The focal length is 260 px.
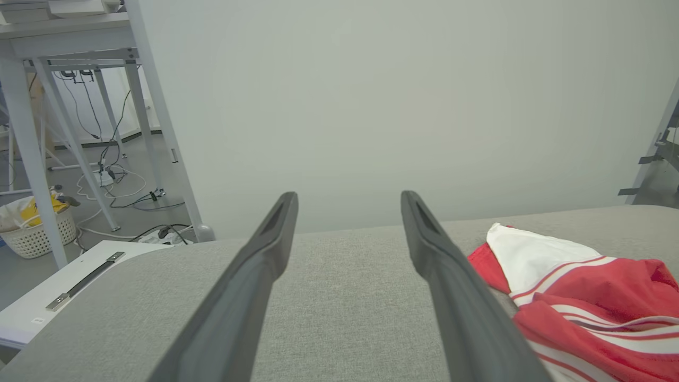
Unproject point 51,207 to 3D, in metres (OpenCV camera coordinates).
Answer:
(-0.918, 0.082, 0.778)

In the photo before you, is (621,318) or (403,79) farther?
(403,79)

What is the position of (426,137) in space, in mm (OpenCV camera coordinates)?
(201, -104, 594)

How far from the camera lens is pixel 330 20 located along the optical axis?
1.599 feet

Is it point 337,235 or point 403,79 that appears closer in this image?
point 337,235

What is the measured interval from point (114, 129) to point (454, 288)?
263.3cm

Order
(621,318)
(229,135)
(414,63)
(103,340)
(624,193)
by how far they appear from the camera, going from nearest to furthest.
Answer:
(621,318) → (103,340) → (414,63) → (229,135) → (624,193)

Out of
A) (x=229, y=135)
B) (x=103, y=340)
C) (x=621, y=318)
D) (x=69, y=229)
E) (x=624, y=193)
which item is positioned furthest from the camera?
(x=69, y=229)

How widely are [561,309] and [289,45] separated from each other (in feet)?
1.85

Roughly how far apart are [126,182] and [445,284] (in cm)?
209.6

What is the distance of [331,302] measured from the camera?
0.957ft

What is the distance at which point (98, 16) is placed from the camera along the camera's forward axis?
1.798 ft

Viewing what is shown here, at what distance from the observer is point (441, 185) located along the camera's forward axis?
2.136 feet

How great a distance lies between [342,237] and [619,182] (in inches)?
31.43

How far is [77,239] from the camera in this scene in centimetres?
107.1

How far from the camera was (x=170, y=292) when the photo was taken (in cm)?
32.4

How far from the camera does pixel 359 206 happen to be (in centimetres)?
67.2

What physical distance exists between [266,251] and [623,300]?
0.33 m

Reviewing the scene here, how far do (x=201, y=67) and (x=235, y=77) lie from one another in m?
0.07

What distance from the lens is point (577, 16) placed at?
490 mm

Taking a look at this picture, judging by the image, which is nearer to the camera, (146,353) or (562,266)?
(146,353)

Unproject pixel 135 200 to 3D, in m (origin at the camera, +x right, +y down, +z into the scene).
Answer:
(-1.116, 0.102, 1.388)

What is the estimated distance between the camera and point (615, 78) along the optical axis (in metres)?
0.54
